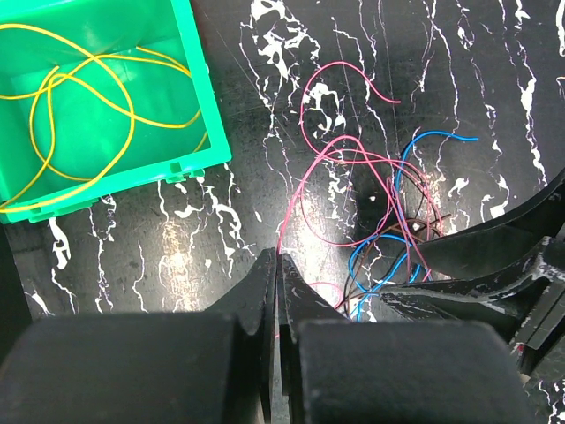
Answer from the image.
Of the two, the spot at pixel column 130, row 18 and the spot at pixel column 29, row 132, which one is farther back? the spot at pixel column 29, row 132
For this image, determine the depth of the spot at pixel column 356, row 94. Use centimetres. 29.4 cm
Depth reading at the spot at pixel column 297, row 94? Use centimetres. 29.0 cm
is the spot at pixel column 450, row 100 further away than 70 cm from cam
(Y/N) N
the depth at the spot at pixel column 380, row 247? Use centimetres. 31.1 cm
